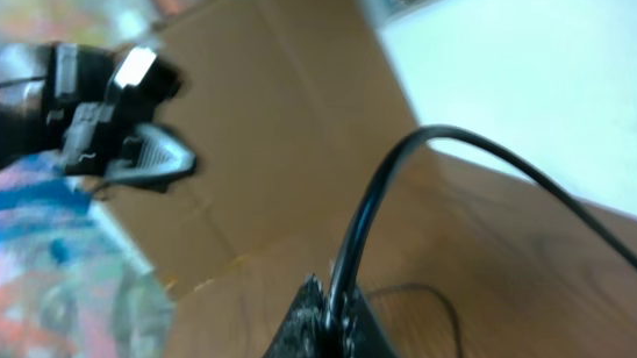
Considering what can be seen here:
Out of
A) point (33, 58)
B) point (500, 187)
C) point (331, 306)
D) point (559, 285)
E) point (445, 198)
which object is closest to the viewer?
point (331, 306)

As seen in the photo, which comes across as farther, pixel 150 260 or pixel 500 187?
pixel 150 260

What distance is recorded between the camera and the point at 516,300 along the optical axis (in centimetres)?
47.3

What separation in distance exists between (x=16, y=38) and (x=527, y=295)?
109.4 cm

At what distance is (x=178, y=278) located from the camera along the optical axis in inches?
39.73

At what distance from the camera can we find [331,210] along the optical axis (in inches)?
39.75

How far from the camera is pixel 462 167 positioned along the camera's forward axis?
2.797 feet

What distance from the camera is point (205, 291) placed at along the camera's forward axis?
97.6 cm

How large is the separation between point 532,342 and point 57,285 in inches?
41.92

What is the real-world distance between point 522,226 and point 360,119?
510 mm

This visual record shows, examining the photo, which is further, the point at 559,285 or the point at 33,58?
the point at 33,58

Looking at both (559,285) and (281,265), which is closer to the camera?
(559,285)

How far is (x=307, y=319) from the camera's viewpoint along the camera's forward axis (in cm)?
7.7

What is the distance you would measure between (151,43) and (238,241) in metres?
0.529

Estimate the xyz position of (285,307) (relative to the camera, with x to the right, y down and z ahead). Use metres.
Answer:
(-0.063, 0.246, 0.725)

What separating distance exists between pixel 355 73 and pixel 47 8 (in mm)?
712

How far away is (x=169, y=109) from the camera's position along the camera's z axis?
0.909 metres

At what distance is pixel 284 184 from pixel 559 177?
623 mm

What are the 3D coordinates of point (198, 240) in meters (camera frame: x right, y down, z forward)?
(-0.315, 0.160, 0.993)

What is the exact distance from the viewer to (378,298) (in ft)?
2.013

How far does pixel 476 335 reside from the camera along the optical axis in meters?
0.459

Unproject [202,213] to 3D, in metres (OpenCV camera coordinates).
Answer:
(-0.298, 0.088, 0.978)

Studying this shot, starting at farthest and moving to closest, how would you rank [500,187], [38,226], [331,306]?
[38,226], [500,187], [331,306]
